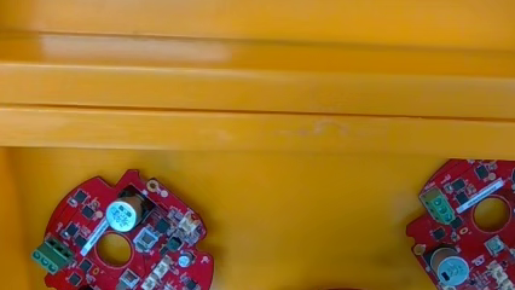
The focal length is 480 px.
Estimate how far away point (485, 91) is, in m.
0.172
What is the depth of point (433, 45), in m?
0.230
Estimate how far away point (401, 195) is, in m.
0.254
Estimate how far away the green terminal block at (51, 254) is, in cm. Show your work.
Physical size ≈ 1.6 cm
Endpoints: (41, 244), (63, 266)
Apparent size = sqrt((63 - 41)^2 + (266 - 244)^2) = 31 px
Depth = focal length * physical size / apparent size = 480 * 1.6 / 31 = 24.8 cm
